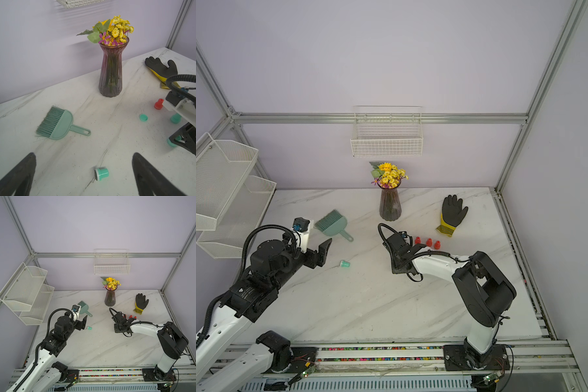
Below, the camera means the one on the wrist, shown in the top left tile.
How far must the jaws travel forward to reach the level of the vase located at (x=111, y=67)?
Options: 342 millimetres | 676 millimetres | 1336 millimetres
342 millimetres

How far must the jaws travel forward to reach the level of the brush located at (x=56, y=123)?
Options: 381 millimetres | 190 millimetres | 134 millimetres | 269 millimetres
269 millimetres

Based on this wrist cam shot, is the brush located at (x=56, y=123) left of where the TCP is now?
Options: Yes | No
Yes

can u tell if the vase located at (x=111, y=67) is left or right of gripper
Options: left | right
right

